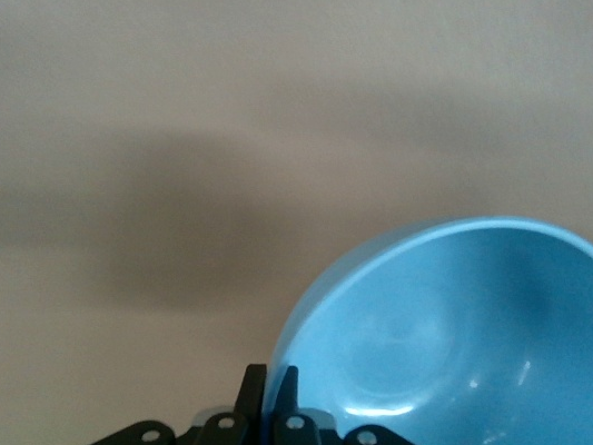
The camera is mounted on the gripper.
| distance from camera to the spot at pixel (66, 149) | 28.5 centimetres |
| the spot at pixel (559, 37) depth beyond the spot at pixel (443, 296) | 13.0 centimetres |
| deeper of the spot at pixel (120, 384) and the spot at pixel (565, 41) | the spot at pixel (120, 384) |
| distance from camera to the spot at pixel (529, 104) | 32.5 centimetres |
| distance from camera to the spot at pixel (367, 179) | 32.8 centimetres |
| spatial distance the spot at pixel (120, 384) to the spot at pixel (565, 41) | 44.0 centimetres |
